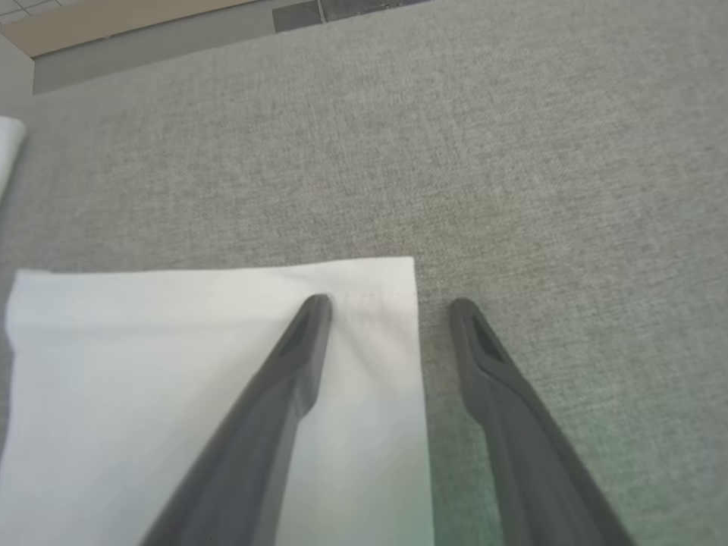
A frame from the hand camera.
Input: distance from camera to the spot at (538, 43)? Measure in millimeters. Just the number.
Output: 131
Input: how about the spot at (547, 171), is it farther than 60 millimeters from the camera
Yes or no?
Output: yes
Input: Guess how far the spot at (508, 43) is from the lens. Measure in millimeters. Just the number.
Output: 132
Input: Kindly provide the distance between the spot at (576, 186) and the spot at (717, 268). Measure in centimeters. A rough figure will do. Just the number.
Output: 5
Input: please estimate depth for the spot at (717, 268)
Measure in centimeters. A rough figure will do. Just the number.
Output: 10
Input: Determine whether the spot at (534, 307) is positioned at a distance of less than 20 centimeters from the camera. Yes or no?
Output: yes
